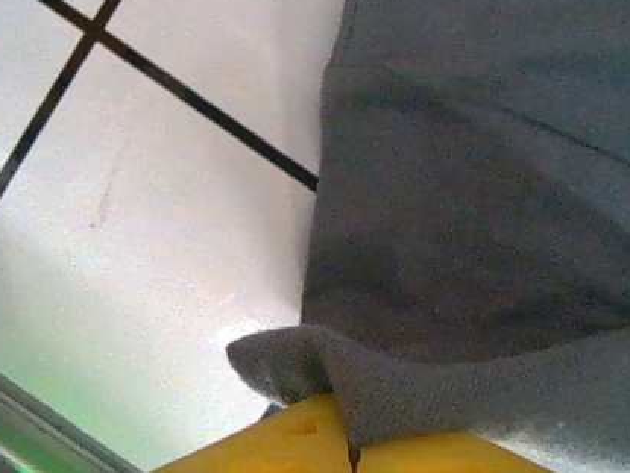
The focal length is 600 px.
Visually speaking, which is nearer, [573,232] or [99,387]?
[573,232]

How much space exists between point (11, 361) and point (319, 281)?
0.308 ft

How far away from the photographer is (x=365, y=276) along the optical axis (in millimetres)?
159

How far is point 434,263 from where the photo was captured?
15.6cm

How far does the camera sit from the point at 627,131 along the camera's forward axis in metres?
0.15

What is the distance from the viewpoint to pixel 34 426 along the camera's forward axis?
17.8 cm

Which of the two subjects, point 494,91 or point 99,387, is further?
point 99,387

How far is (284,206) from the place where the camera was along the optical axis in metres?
0.16

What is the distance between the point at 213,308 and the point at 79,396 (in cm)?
4.8

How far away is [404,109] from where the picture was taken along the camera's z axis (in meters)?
0.15

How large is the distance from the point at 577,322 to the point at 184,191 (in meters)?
0.11

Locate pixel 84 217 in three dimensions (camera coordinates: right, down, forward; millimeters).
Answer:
(-64, -5, 170)

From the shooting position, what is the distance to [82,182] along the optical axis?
168mm

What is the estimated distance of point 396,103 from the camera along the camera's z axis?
0.15 m

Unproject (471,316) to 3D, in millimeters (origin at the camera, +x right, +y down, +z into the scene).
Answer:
(41, 21, 156)

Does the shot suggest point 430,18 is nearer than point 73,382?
Yes

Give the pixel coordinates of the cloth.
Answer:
[571,146]

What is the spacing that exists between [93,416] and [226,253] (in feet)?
0.21
